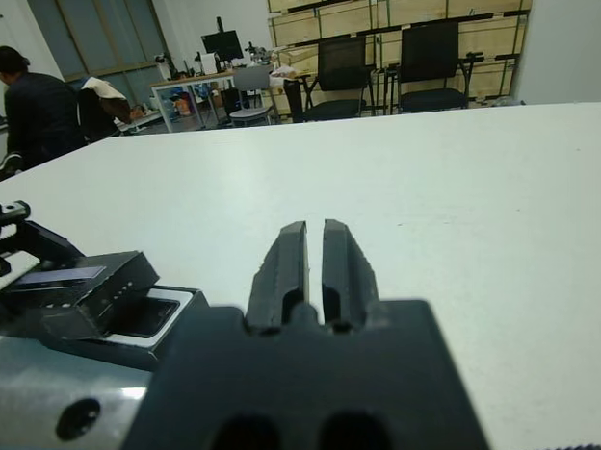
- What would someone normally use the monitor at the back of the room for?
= It is used to display what a computer is showing.
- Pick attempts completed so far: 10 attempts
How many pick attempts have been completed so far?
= 10 attempts
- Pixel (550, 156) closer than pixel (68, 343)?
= no
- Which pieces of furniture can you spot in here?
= A white table, a desk and several chairs.
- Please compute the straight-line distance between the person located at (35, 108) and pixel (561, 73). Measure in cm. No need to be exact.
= 335
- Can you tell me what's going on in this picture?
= A dark two-fingered gripper points out over a large white tabletop, with a person, chairs, a cluttered desk and wooden crates in the room behind it.
